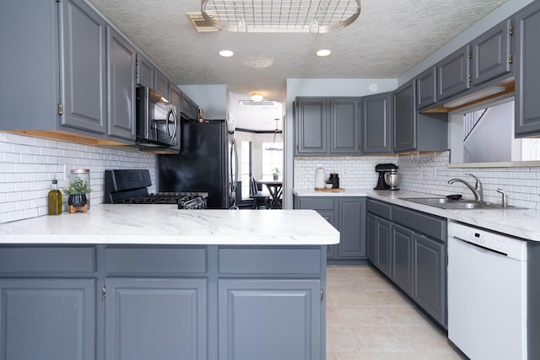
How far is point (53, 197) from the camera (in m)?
1.904
